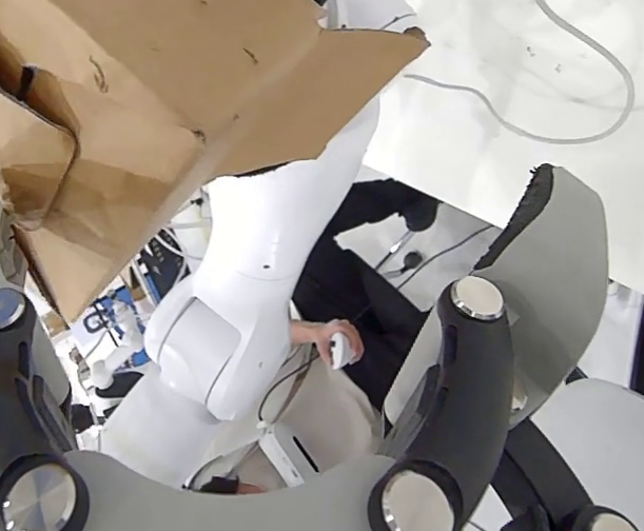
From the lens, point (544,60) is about 33 centimetres away.
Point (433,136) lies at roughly 47 centimetres from the camera.
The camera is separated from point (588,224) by 10 centimetres.
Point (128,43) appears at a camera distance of 9 centimetres.
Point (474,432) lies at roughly 8 centimetres from the camera.
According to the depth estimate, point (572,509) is 9 centimetres from the camera.
